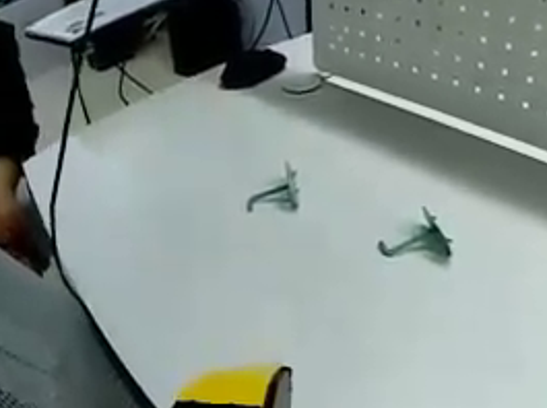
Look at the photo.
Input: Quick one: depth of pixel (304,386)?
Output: 22.9 cm
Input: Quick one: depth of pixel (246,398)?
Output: 9.8 cm
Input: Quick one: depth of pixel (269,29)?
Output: 236.7 cm
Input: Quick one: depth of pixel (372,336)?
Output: 24.6 cm
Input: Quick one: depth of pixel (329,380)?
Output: 23.0 cm
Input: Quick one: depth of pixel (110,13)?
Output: 63.7 cm
